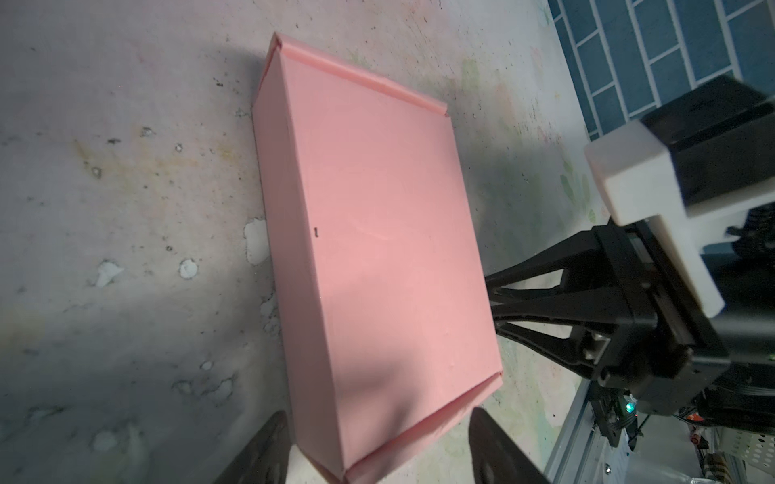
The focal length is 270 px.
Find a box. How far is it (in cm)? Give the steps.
Position in the image: (391, 345)
Edges: (353, 66), (406, 460)
Span in pixels = √((406 − 353)² + (460 − 66)²) = 398 px
Actual span ≈ 15.3 cm
Distance from the camera = focal length × actual span ÷ span in pixels = 270 × 15.3 ÷ 398 = 10.4 cm
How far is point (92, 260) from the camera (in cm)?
9.4
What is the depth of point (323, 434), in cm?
9.7
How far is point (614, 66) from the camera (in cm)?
50.9
